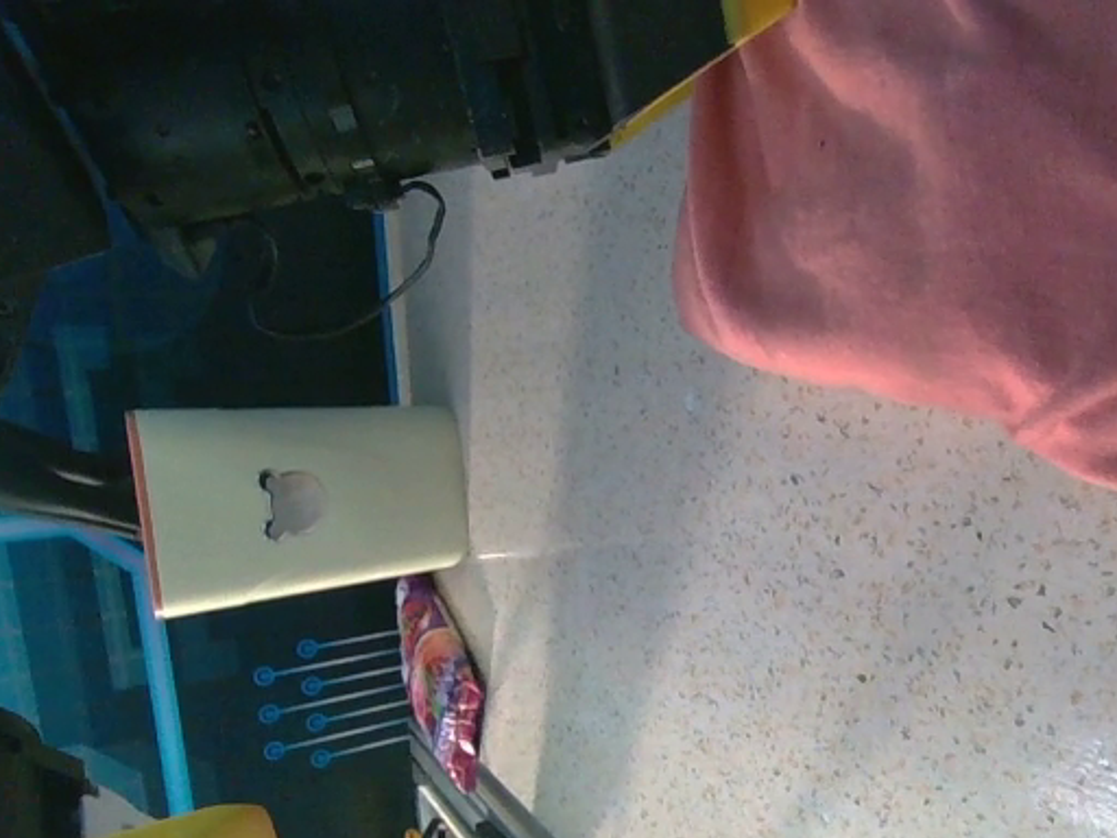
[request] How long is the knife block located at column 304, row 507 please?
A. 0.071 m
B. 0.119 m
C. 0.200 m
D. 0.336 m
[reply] C.
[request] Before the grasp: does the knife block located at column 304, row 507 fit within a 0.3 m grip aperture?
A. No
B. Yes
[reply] B.
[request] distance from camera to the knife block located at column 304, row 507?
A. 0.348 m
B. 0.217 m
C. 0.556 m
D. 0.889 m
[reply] C.
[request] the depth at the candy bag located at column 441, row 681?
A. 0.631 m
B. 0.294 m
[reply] A.
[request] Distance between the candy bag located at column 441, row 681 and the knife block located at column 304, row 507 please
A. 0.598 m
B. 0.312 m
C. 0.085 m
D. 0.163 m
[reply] D.
